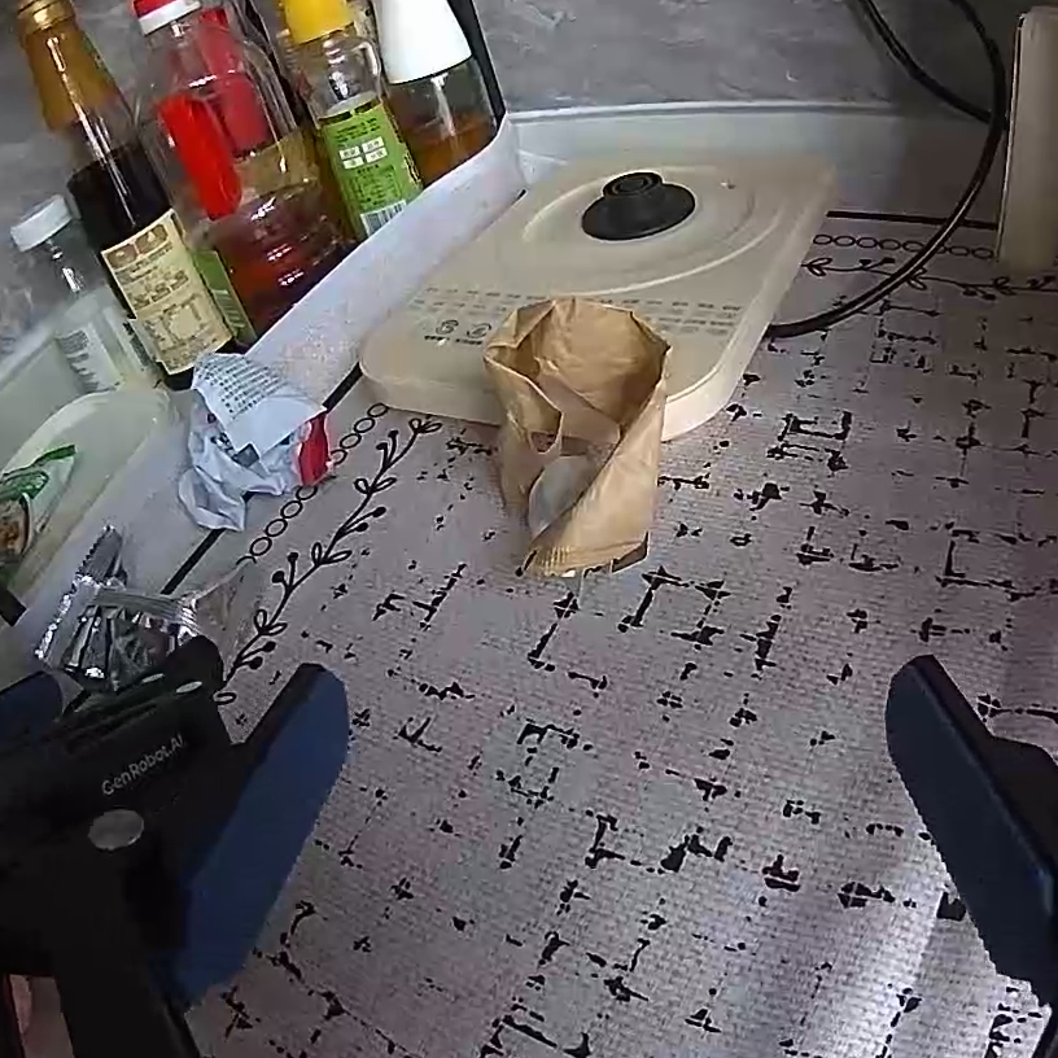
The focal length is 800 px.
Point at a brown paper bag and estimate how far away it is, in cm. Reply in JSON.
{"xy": [572, 371], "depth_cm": 25.1}
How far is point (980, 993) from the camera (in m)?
0.14
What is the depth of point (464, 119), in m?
0.43
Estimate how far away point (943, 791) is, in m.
0.09
